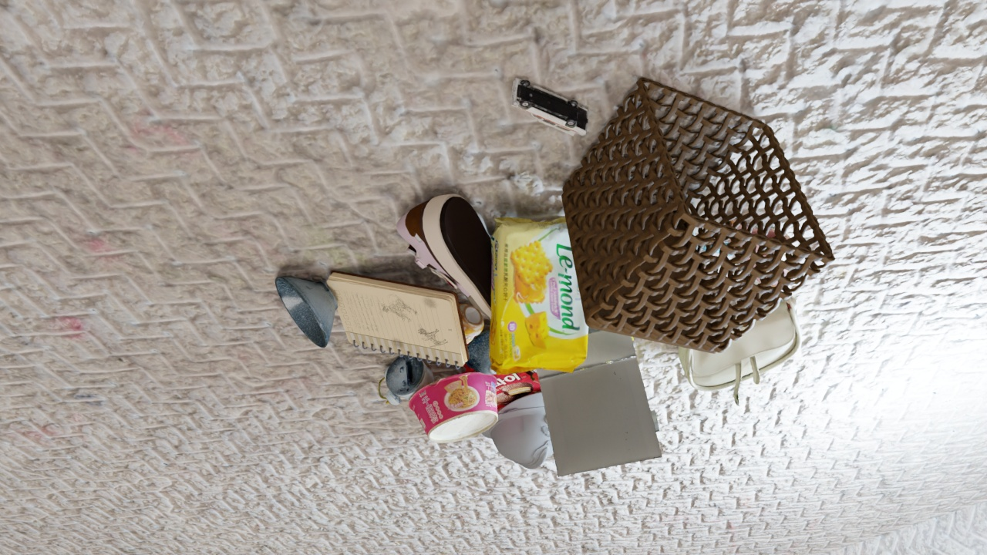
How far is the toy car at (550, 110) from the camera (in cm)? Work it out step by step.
Edge pixels: (513, 91), (587, 123)
Real size across the line of sight ≈ 10.4 cm
Size in the image = √((587 - 513)² + (123 - 91)²) = 81 px
Focal length ≈ 710 px
Distance from the camera = focal length × real size / size in the image = 710 × 10.4 / 81 = 91.2 cm
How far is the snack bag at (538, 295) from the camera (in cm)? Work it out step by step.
Edge pixels: (541, 220), (540, 369)
Real size across the line of sight ≈ 22.5 cm
Size in the image = √((541 - 540)² + (369 - 220)²) = 149 px
Distance from the camera = focal length × real size / size in the image = 710 × 22.5 / 149 = 107.2 cm
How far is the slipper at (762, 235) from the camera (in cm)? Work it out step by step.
Edge pixels: (739, 217), (780, 298)
Real size across the line of sight ≈ 14.5 cm
Size in the image = √((780 - 739)² + (298 - 217)²) = 91 px
Distance from the camera = focal length × real size / size in the image = 710 × 14.5 / 91 = 113.1 cm
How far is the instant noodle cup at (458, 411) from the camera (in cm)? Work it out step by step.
Edge pixels: (409, 407), (497, 407)
Real size across the line of sight ≈ 16.9 cm
Size in the image = 497 - 409 = 88 px
Distance from the camera = focal length × real size / size in the image = 710 × 16.9 / 88 = 136.4 cm
